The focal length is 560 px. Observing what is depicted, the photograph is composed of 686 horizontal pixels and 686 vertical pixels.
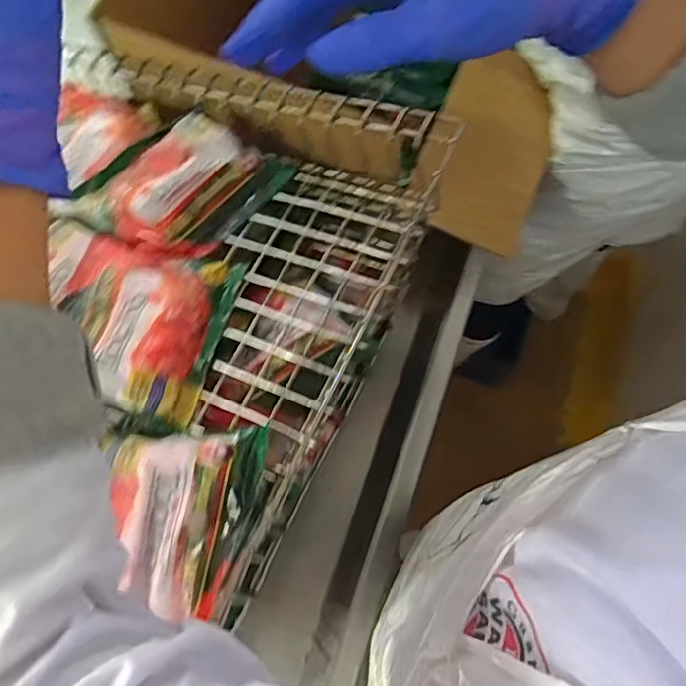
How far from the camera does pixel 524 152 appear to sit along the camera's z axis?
2.032ft

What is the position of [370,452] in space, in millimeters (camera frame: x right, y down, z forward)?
(31, 123, 630)

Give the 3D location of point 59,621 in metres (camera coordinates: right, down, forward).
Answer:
(-0.096, 0.094, 0.190)

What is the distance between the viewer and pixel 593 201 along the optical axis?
0.64 meters

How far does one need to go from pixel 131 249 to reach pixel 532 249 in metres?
0.52

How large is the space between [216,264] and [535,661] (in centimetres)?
35.0

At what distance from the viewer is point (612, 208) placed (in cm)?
65.0

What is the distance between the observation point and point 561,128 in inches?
23.97

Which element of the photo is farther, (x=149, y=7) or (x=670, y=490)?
(x=149, y=7)

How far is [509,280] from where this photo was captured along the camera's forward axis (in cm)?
84.4

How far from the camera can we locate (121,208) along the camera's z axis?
467mm

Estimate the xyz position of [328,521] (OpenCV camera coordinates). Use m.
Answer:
(-0.015, 0.192, 0.603)

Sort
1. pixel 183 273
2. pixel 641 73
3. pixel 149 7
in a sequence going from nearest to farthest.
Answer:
pixel 641 73, pixel 183 273, pixel 149 7

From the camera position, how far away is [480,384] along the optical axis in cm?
141.9

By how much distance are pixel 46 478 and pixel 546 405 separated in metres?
1.35

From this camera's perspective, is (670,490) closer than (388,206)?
Yes

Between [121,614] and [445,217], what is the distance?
0.51 metres

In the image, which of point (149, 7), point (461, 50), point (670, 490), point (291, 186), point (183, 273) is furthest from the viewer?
point (149, 7)

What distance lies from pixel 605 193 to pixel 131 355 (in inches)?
20.65

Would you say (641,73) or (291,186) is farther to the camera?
(291,186)

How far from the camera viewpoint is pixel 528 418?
1405mm

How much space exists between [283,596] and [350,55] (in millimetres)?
497

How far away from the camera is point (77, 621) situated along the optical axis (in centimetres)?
19.6
